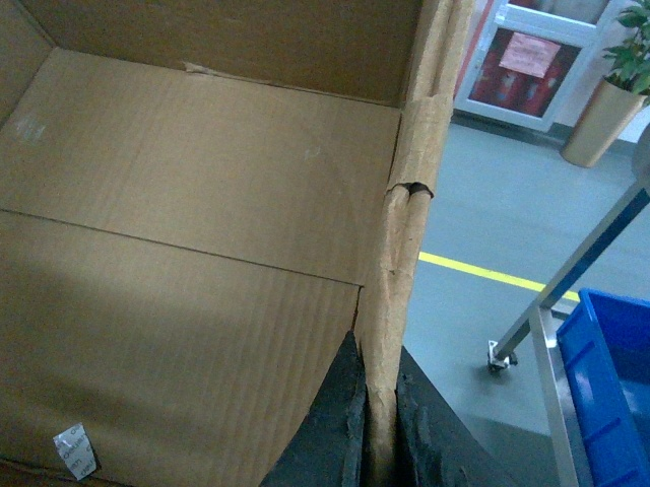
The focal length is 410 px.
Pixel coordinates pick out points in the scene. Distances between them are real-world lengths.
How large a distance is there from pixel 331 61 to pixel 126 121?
165mm

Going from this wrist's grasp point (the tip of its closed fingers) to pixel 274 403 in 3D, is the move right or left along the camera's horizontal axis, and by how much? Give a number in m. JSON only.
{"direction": "left", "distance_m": 0.043}

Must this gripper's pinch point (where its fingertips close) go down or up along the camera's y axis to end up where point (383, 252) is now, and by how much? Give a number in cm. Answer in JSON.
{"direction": "up", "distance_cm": 2.3}

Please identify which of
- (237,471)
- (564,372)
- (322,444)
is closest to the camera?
(322,444)

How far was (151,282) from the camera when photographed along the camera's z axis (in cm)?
27.2

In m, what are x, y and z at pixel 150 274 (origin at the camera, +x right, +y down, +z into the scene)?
(-0.120, 0.015, 0.273)

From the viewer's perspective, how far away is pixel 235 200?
293 mm

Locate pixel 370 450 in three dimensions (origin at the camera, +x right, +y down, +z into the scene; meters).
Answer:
(0.006, 0.032, 0.066)

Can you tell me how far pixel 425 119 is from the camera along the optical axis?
9.6 centimetres

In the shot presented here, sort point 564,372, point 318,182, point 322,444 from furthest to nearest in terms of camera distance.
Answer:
point 564,372 > point 318,182 > point 322,444

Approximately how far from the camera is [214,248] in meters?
0.280

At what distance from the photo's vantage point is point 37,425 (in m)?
0.247

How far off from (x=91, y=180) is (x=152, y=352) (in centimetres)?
13.9

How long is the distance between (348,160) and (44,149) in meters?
0.229

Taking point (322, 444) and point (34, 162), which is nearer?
point (322, 444)

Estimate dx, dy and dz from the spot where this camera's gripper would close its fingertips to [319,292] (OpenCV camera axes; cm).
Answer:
(-1.7, 0.4, 17.1)

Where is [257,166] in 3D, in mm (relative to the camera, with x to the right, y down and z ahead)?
(-54, -63, 303)

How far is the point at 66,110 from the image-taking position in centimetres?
31.8

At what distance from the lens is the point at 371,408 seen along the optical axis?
7.1 centimetres

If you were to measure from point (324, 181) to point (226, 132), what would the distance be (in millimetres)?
85

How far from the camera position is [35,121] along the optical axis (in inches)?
12.39

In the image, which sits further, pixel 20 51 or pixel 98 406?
pixel 20 51

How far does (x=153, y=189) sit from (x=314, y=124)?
0.422 feet

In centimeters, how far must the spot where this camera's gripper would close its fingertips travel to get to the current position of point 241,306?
17.9

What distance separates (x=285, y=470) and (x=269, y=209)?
241 millimetres

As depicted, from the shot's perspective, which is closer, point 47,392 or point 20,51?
point 47,392

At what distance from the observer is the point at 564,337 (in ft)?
3.536
